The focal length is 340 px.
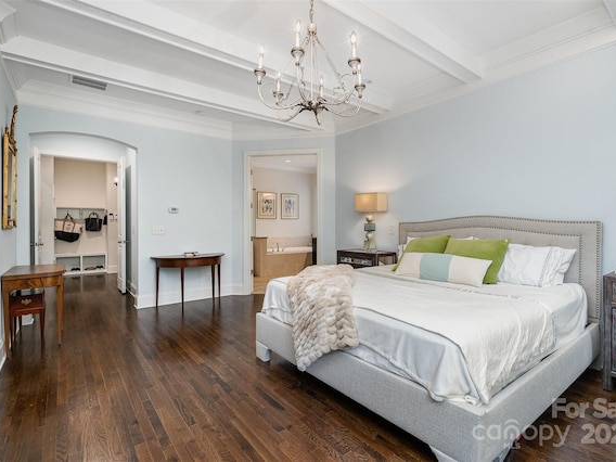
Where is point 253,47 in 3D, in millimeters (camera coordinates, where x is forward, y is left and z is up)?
(3251, 517, 1745)

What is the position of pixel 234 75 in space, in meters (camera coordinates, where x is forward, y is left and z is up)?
(3.82, 0.81, 1.73)

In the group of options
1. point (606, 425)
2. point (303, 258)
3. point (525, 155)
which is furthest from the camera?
point (303, 258)

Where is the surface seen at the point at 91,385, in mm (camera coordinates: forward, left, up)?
(2509, 1563, -1119)

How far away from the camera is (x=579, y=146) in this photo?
2.86 meters

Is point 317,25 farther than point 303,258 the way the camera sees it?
No

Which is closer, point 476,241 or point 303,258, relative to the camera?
point 476,241

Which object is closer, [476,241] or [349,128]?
[476,241]

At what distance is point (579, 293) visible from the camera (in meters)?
2.60

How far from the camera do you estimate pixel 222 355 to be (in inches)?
121

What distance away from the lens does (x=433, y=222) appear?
3963 millimetres

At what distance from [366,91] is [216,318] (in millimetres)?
3381

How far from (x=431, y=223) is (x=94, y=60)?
3952 millimetres

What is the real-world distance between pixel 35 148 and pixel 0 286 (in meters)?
2.68

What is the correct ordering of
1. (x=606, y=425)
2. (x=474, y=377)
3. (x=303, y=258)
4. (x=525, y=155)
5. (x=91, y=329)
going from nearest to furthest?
(x=474, y=377) → (x=606, y=425) → (x=525, y=155) → (x=91, y=329) → (x=303, y=258)

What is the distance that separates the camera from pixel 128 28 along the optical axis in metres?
2.72

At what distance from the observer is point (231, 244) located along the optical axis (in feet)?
18.5

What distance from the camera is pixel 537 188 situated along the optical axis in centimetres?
312

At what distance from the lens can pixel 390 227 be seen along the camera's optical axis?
15.0 ft

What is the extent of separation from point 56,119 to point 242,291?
3.34 m

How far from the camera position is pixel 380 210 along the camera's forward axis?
456 centimetres

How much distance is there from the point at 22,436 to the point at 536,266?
3616mm

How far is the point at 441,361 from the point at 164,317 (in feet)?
12.3
